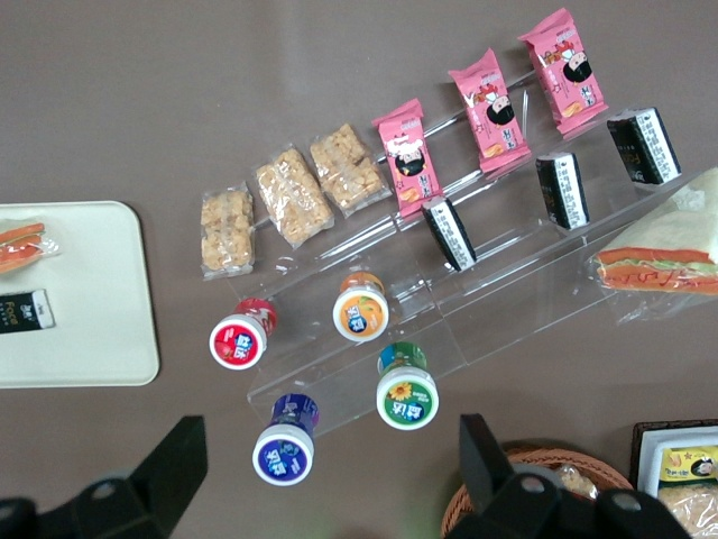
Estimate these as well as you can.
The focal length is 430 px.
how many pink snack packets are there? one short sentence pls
There are three pink snack packets.
The blue-lidded jar at (283, 453) is how far from the spot at (218, 181)? Round it.
14 inches
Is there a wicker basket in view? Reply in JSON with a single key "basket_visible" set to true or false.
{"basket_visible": true}
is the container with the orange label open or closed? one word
Closed
